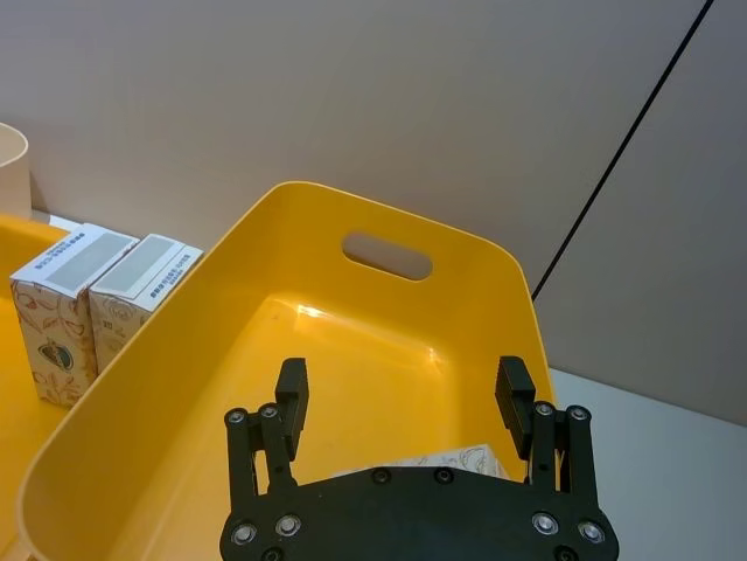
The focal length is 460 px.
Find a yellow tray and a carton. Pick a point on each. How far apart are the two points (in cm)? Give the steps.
Yellow tray: at (128, 482), depth: about 22.6 cm
Carton: at (50, 285), depth: about 22.9 cm
Gap in the image plane: about 10.6 cm
Depth gap = 22.9 - 22.6 = 0.3 cm
Distance = sqrt(gap in the image plane^2 + depth gap^2) = sqrt(10.6^2 + 0.3^2) = 10.6 cm
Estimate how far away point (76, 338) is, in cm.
24.4
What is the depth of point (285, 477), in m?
0.129
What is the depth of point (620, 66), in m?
0.307
